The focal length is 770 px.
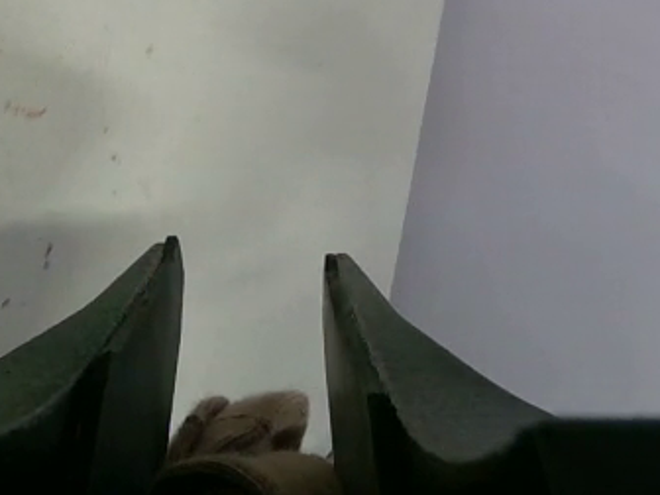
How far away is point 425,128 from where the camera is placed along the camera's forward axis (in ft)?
2.13

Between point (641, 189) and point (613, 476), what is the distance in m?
0.62

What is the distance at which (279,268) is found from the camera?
354 mm

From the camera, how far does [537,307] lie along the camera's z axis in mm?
643

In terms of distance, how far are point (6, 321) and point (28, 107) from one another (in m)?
0.05

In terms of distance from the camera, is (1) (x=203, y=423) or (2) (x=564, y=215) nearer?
(1) (x=203, y=423)

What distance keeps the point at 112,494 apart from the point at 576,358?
589 millimetres

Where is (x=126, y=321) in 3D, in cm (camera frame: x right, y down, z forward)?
(-2.8, 1.0, 10.4)

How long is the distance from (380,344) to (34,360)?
0.04 meters

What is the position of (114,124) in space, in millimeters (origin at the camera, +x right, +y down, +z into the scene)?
(-56, -32, 197)

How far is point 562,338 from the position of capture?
64.0 cm

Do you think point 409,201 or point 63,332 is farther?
point 409,201

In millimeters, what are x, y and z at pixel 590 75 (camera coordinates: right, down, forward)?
(205, -136, 609)

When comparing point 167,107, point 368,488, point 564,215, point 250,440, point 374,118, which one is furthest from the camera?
point 564,215

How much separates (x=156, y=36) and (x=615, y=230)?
0.50m

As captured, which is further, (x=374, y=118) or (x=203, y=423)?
(x=374, y=118)

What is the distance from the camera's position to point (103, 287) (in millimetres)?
211

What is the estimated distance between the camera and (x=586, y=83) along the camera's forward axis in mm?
610

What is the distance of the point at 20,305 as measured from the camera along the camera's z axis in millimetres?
178

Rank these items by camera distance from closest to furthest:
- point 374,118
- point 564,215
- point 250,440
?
point 250,440 < point 374,118 < point 564,215

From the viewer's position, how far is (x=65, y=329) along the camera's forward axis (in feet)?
0.33

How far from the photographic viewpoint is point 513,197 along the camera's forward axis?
637 millimetres

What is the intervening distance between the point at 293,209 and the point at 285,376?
9.5 cm
